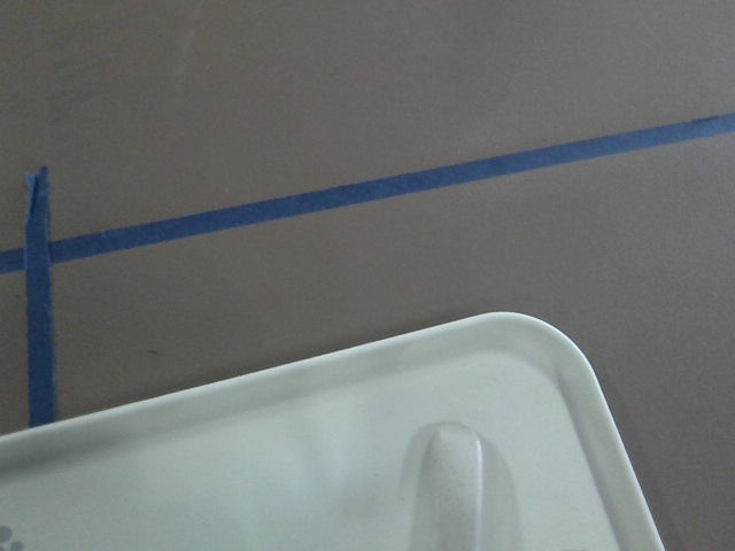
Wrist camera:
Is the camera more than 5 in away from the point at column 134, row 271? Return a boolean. True
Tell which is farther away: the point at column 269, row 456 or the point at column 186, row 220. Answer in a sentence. Depth comparison of the point at column 269, row 456 and the point at column 186, row 220: the farther is the point at column 186, row 220.
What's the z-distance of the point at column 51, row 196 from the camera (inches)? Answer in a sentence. The camera depth at the point at column 51, row 196 is 8.9 in.
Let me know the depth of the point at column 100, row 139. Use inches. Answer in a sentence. From the viewpoint of this photo, the point at column 100, row 139 is 9.3 in away.
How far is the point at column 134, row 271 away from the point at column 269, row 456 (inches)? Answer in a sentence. The estimated distance from the point at column 269, row 456 to the point at column 134, row 271 is 3.6 in.
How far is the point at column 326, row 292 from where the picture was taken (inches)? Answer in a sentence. The camera is separated from the point at column 326, row 292 by 8.5 in.
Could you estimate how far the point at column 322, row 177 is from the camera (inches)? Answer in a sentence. The depth of the point at column 322, row 177 is 9.3 in.
